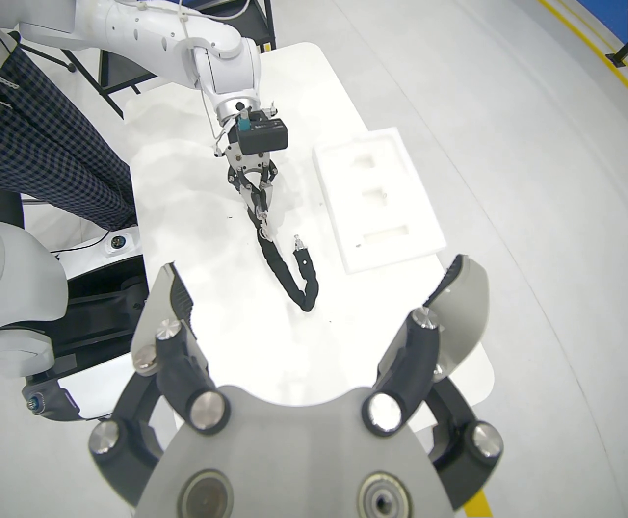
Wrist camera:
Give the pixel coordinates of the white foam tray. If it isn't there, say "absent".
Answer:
(379, 195)
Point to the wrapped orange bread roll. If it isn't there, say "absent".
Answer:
absent
